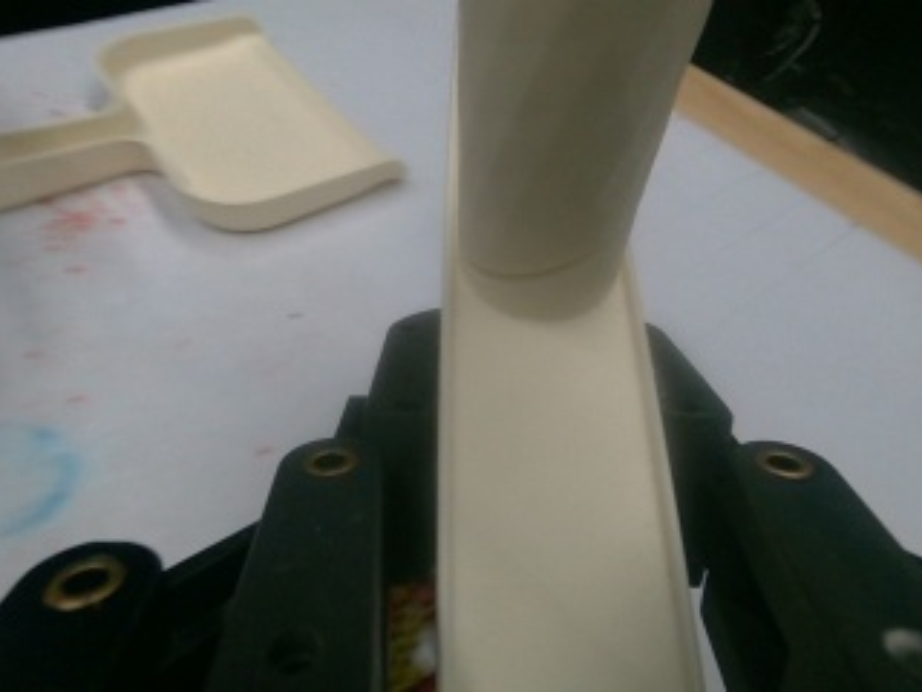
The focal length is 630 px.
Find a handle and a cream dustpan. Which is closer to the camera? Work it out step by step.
Handle: pixel (4, 168), depth ~ 26.9 cm
Cream dustpan: pixel (217, 119), depth ~ 33.4 cm
Comparison: 26.9 < 33.4
Closer to the camera: handle
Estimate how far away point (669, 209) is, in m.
0.324
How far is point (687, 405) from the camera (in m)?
0.086
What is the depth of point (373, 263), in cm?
27.9
